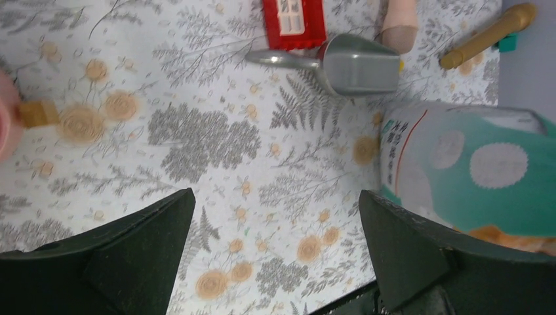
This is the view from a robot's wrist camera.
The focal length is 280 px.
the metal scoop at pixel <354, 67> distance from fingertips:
314 millimetres
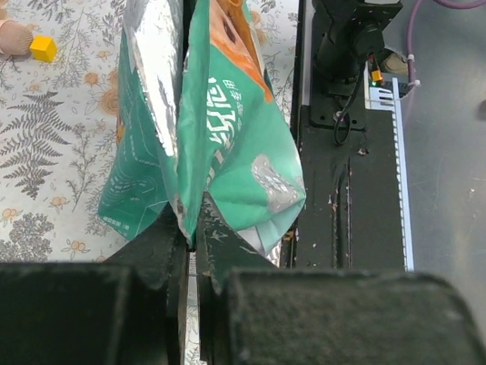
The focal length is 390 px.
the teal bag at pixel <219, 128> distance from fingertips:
33 millimetres
